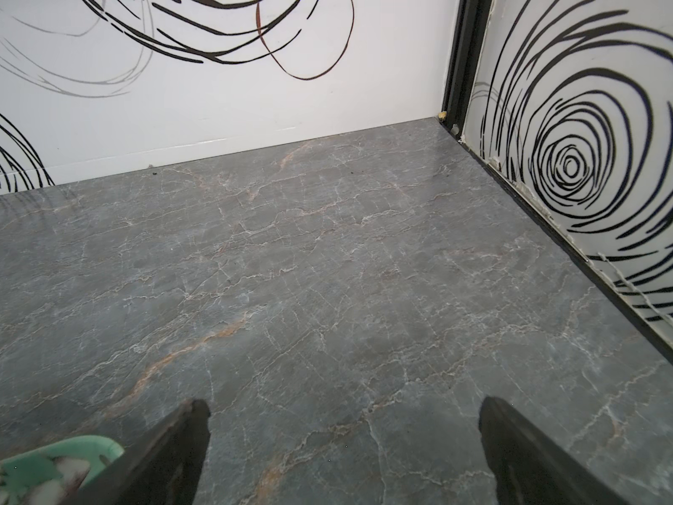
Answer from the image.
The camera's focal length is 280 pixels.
Measured from the camera, the green tray located at (38, 477) is 161 millimetres away.
The gripper is lined up with the green tray located at (38, 477) once it moves 173 millimetres to the left and 93 millimetres down.
